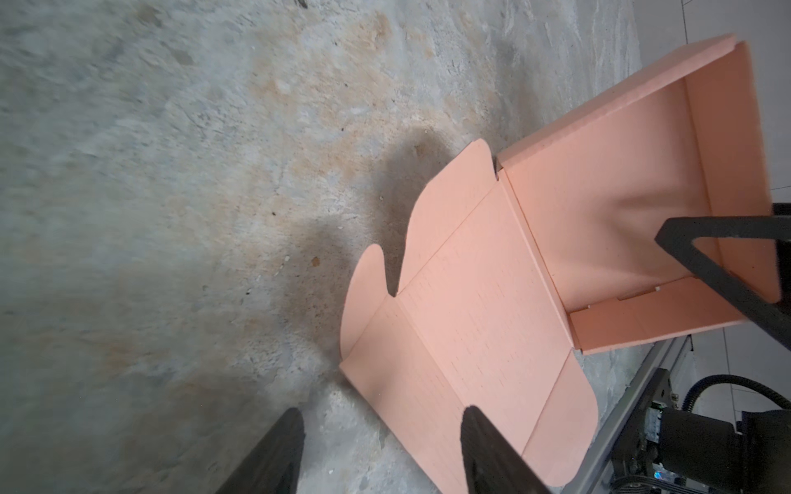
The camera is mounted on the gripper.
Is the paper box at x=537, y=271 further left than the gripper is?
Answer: no
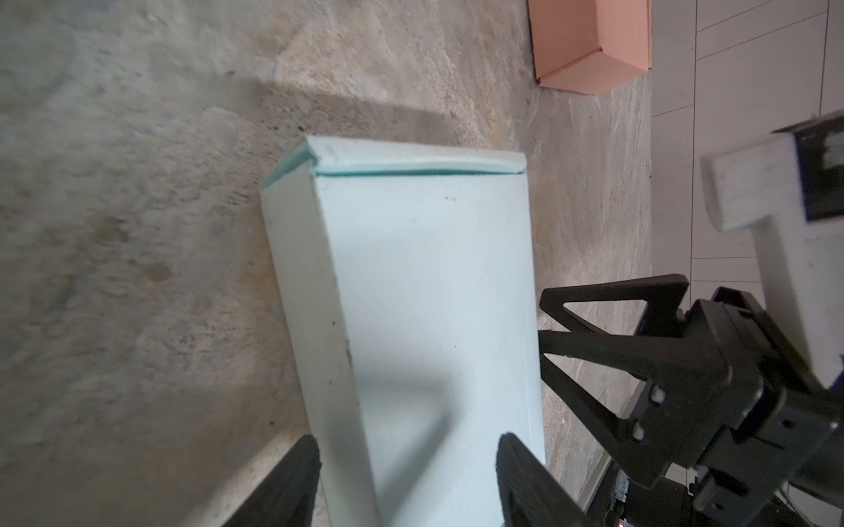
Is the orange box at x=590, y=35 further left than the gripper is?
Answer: no
